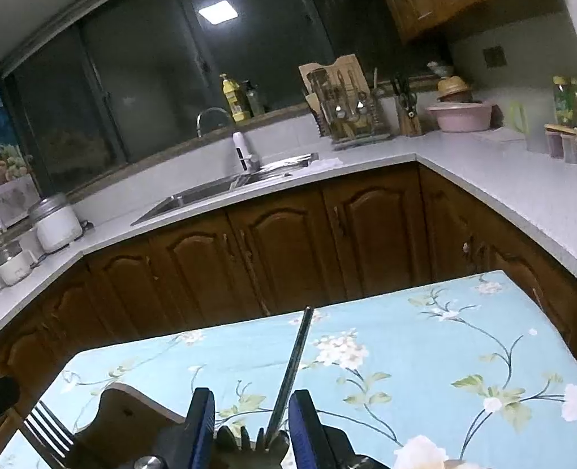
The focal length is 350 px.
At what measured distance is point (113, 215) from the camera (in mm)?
1903

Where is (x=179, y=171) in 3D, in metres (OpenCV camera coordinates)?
(-0.569, -0.356, 1.798)

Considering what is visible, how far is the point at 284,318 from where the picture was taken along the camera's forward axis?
49.4cm

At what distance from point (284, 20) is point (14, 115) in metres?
1.85

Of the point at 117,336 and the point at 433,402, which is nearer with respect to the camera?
the point at 433,402

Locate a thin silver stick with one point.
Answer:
(295, 356)

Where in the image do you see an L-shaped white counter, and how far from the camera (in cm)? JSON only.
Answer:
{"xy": [521, 192], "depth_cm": 59.8}

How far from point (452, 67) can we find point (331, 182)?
3.550ft

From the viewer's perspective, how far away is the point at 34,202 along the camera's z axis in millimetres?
1884

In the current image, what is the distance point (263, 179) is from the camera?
4.362 ft

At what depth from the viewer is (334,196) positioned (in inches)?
48.77

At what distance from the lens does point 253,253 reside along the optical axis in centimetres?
133.2

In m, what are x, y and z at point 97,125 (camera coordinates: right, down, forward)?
(-1.148, -0.744, 1.881)

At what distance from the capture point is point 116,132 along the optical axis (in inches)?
74.80

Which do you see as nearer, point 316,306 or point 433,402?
point 433,402

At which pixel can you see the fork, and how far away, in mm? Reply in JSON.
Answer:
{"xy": [52, 433], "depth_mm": 155}

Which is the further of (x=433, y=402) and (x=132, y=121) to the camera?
(x=132, y=121)

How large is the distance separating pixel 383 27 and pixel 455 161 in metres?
1.10

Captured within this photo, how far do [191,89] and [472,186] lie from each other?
159.7 centimetres

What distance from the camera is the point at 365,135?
1525mm
